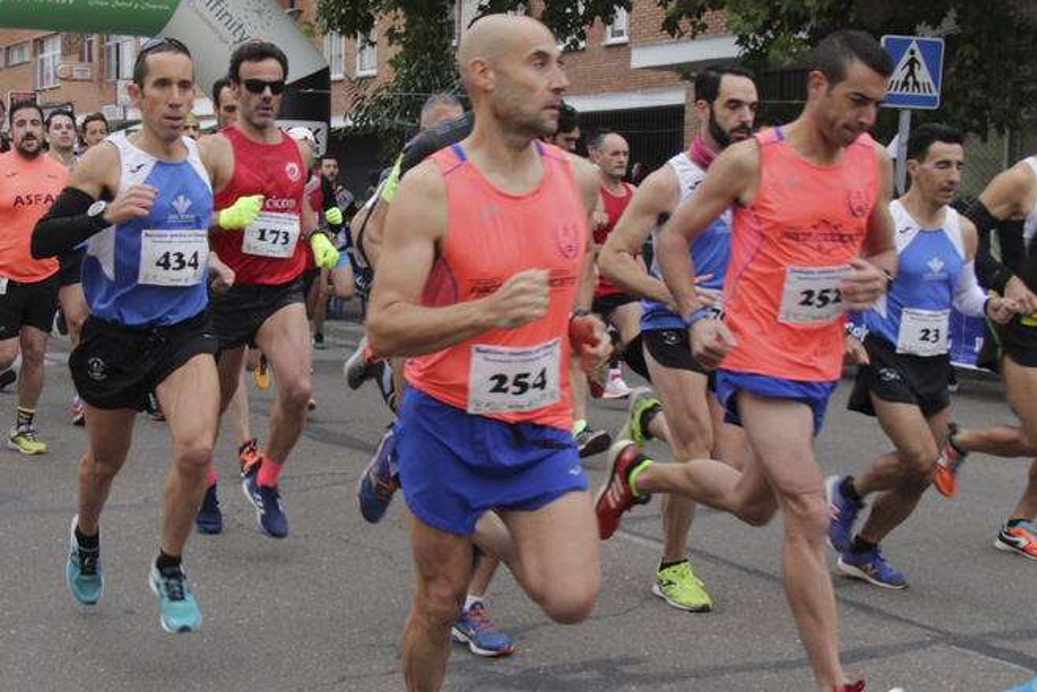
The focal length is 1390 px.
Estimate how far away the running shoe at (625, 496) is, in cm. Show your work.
Edge pixels: (632, 441), (604, 540)
Actual size parallel to the image plane ≈ 36.8 cm
Size in pixels = √((632 − 604)² + (540 − 441)²) = 103 px
Distance from the camera = focal length × actual size / size in pixels = 1390 × 36.8 / 103 = 496.6 cm
